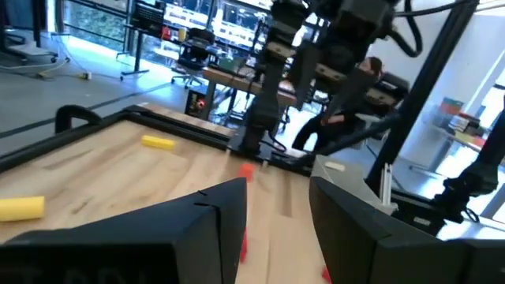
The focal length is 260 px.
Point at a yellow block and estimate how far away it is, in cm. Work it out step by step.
Position in the image: (20, 209)
Edges: (21, 198), (22, 219)
Apparent size = sqrt((22 - 21)**2 + (219 - 198)**2) = 21 px
True size ~ 2.8 cm
Depth = focal length * true size / apparent size = 260 * 2.8 / 21 = 34.7 cm
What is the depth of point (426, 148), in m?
3.78
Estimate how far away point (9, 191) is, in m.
0.38
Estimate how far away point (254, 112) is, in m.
0.67
